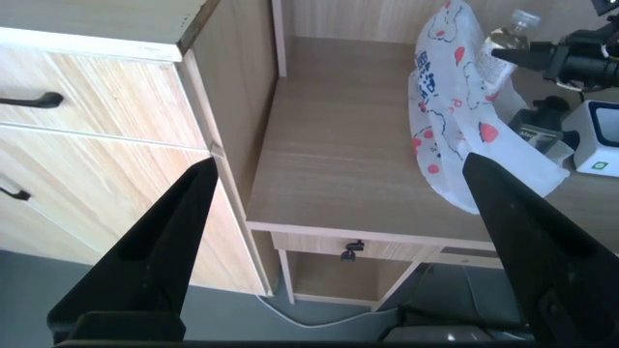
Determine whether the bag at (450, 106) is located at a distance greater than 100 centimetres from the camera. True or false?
false
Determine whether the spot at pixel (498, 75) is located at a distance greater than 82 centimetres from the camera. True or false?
false
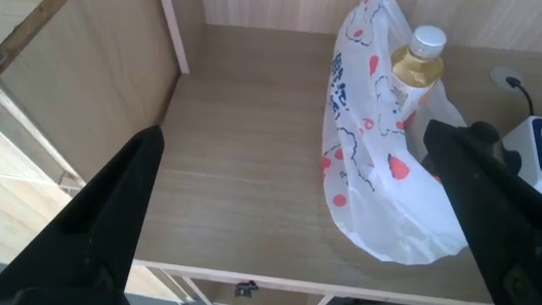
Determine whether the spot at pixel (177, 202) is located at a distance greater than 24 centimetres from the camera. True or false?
true
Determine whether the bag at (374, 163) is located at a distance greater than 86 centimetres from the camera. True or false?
false
